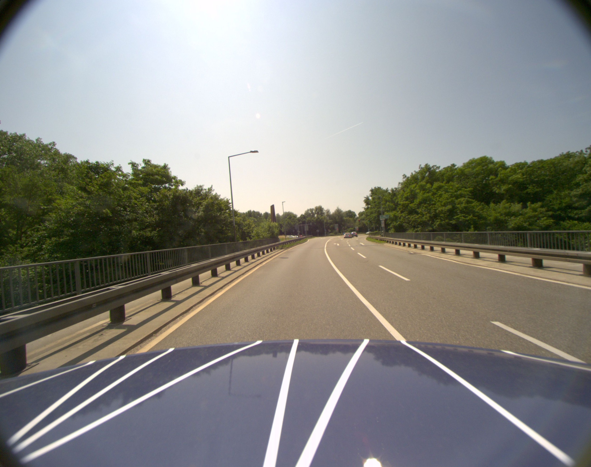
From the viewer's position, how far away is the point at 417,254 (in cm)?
1279

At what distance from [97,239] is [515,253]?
66.6 ft

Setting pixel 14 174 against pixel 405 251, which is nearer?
pixel 405 251

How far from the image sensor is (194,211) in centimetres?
1704

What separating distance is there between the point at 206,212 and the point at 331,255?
11.3m

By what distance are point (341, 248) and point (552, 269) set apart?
12.4 m

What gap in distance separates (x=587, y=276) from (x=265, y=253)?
15.6 metres

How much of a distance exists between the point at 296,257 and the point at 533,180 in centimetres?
6161

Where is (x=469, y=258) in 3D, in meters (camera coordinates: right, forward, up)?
(8.01, 9.65, -1.05)

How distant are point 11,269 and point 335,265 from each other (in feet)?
82.1

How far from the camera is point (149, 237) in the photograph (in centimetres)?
1344

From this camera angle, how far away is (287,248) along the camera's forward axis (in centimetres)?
2131

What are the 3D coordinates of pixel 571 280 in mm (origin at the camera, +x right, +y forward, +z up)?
(7356, 5558, -1194)

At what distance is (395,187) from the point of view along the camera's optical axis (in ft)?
160

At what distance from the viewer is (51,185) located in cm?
2236

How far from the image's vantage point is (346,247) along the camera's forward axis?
66.3 feet

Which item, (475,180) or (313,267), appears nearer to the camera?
(313,267)

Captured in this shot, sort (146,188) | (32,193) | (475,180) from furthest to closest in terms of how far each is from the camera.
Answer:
(475,180) → (32,193) → (146,188)

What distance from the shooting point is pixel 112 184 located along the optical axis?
13898mm

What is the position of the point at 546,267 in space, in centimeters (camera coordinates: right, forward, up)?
(836, 694, -105)

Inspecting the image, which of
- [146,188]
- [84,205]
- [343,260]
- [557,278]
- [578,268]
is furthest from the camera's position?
[146,188]

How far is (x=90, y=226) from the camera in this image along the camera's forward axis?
13666 mm

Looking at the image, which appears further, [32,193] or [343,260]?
[32,193]
